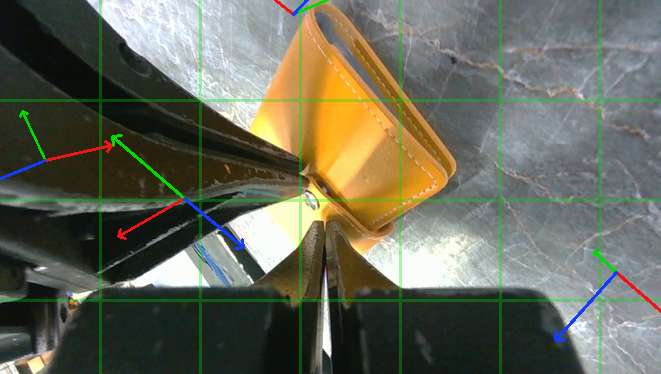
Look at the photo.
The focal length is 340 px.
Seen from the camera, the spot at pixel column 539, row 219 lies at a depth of 103 mm.
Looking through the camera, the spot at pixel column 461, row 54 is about 98 mm away.
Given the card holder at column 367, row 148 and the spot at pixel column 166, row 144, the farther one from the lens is the card holder at column 367, row 148.
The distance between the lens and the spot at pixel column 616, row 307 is 98 mm.
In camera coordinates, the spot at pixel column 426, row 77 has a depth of 108 mm.
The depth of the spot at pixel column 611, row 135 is 82 mm.
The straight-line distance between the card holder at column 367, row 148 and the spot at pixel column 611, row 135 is 66 mm.
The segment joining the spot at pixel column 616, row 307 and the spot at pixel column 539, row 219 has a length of 32 mm.
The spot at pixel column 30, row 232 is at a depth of 63 mm.
